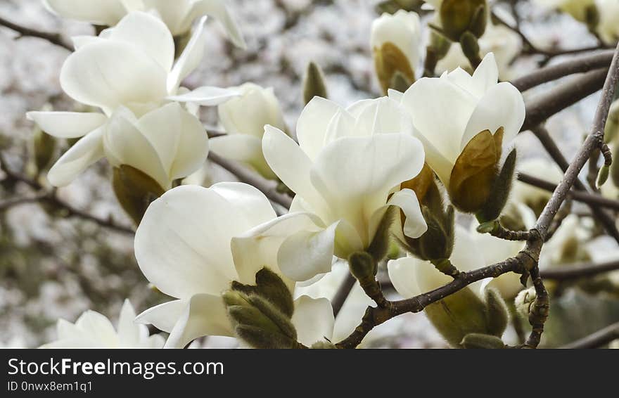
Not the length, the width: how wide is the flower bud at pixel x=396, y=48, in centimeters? 3.3 centimeters.
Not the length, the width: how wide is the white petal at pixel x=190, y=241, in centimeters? 5.1 centimeters.
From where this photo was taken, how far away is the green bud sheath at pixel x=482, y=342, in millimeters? 555 millimeters.
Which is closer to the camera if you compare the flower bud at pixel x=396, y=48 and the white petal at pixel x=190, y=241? The white petal.
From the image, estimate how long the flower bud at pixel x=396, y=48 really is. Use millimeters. 55 millimeters.
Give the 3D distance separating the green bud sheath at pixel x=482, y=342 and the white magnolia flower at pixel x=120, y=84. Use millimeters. 241 millimeters.
